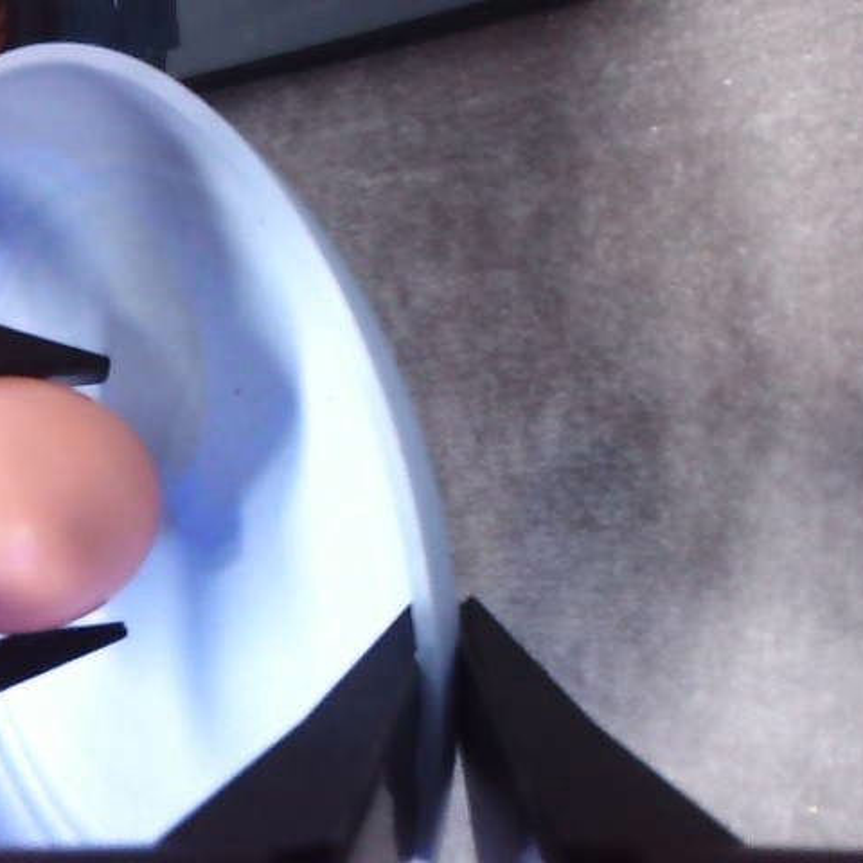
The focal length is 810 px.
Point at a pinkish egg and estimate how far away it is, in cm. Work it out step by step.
Location: (8, 493)
Opposite edges: (8, 378), (8, 631)
Apparent size = 631 − 378 = 253 px
Real size ≈ 4.3 cm
Distance = focal length × real size ÷ apparent size = 810 × 4.3 ÷ 253 = 13.8 cm
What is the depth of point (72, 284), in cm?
17.6
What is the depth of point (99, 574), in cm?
14.0
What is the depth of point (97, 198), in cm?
16.1
